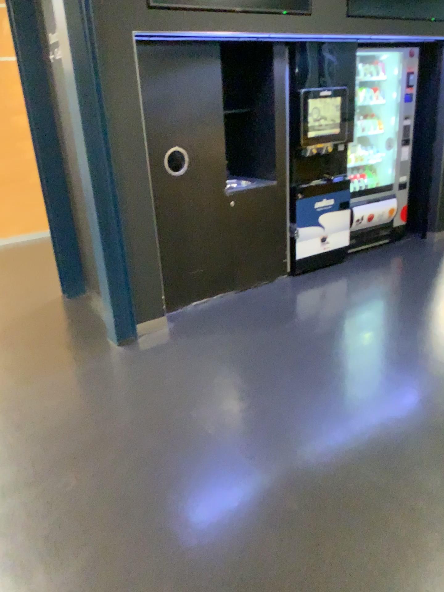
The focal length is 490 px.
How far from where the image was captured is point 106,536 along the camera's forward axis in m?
1.80

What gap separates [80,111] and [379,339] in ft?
7.44

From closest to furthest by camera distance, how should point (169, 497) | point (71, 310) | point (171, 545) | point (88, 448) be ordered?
point (171, 545)
point (169, 497)
point (88, 448)
point (71, 310)

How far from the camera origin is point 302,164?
4.18 metres

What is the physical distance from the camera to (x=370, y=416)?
2379mm

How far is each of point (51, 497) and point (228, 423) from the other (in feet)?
2.82

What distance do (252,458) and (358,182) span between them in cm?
339

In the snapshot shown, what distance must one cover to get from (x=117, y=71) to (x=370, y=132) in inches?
113

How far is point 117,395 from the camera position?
8.84ft

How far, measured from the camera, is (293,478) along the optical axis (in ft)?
6.61

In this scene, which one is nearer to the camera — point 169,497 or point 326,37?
point 169,497

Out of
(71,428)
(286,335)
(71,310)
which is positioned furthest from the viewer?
(71,310)

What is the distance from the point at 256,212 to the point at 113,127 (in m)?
1.45

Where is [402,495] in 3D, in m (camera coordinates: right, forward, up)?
(0.70, 1.89, -0.80)

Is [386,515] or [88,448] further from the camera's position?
[88,448]

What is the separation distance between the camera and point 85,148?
2797 mm

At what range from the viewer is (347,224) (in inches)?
181

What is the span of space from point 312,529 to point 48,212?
3.11 meters

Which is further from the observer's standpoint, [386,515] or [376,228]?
[376,228]

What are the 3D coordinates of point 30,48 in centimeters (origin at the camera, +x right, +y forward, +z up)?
(-137, 349, 172)

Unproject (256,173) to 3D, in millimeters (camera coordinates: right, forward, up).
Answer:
(295, 4023, 958)

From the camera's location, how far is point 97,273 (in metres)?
3.20

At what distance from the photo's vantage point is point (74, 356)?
10.4 feet
